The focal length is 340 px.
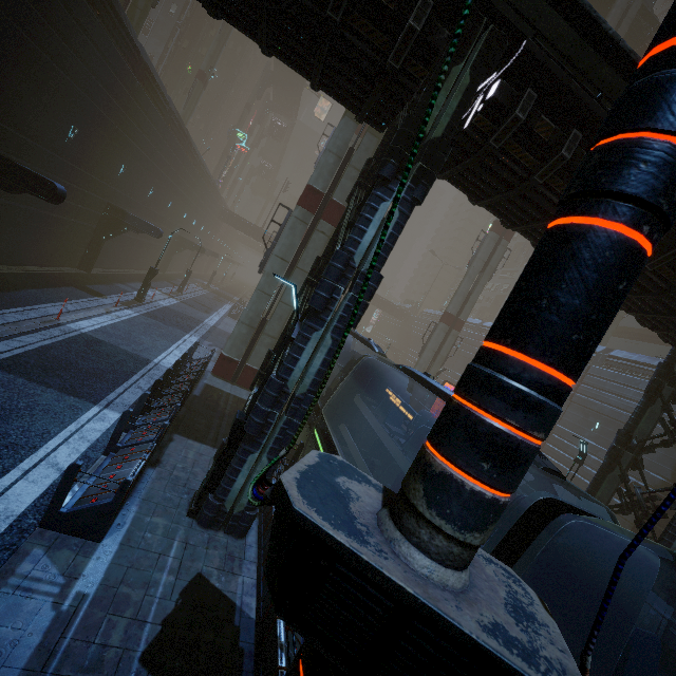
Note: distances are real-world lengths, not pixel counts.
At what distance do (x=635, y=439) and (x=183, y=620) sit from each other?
51.4ft

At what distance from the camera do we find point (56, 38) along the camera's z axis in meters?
13.2

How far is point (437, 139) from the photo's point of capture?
6926 mm

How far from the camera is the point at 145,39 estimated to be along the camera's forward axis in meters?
37.7

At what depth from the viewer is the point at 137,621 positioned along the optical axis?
5.13m

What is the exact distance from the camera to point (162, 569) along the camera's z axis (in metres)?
6.07

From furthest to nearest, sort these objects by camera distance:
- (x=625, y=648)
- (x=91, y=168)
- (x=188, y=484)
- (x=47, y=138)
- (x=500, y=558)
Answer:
(x=91, y=168), (x=47, y=138), (x=188, y=484), (x=500, y=558), (x=625, y=648)

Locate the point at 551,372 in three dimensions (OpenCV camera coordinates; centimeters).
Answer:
(56, 9, 88)

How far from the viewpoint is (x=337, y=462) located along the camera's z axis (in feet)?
4.27

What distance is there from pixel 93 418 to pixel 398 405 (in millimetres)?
8069

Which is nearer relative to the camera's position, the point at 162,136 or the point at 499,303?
the point at 162,136

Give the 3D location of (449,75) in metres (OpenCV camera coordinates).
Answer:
(2.22, -5.24, 6.74)

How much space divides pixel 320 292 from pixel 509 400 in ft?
20.5

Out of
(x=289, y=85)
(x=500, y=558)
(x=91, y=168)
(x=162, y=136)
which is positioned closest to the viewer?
(x=500, y=558)

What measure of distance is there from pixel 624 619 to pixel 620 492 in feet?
33.8

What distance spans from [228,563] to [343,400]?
625 centimetres

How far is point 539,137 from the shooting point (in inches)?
278

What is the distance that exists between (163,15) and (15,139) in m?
37.3

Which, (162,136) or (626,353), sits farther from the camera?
(626,353)

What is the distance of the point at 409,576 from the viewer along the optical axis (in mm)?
863

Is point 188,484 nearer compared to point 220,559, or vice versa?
point 220,559

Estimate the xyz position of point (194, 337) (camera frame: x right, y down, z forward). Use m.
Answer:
(-8.98, -0.03, 21.20)

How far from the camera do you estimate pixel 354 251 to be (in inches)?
275
